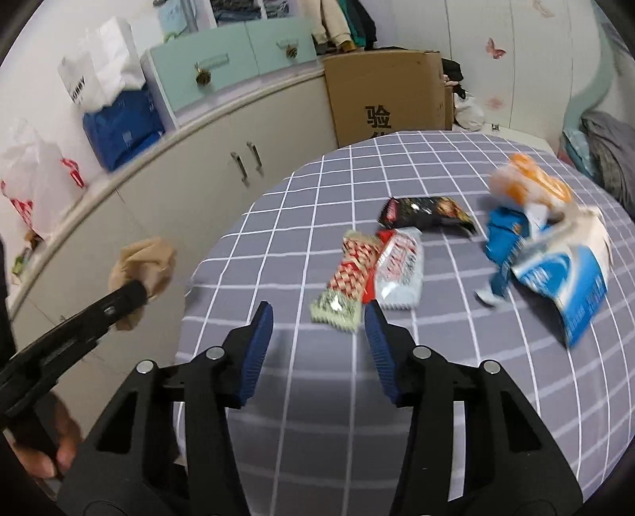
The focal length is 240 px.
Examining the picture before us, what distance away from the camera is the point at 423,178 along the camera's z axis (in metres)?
0.249

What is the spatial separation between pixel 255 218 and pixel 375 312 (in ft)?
0.619

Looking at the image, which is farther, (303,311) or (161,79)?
(161,79)

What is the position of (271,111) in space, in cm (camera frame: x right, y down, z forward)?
(-16.5, -45.9, 74.0)

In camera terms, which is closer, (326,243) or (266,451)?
(266,451)

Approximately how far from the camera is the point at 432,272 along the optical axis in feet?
0.535

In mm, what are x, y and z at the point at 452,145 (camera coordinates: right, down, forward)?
(193, -144, 295)

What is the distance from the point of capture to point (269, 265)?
203mm

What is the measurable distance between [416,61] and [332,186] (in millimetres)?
752

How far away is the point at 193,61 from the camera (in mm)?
523

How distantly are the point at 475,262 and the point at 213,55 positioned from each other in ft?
2.897

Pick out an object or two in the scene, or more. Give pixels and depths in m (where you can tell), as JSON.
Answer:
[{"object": "red-checked wrapper", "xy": [349, 282], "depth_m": 0.164}, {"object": "orange bag", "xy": [528, 187]}, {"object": "white wrapper", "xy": [399, 270], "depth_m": 0.163}, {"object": "grey checked tablecloth", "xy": [433, 334], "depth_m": 0.132}, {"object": "blue-white carton", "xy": [564, 274]}, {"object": "black wrapper", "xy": [429, 212], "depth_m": 0.186}]

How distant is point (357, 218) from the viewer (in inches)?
8.75

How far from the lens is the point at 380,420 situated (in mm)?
104

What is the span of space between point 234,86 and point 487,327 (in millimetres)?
919

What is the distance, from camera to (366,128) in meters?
0.943

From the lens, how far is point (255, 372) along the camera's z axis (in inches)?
3.22

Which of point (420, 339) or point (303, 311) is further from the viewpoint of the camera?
point (303, 311)
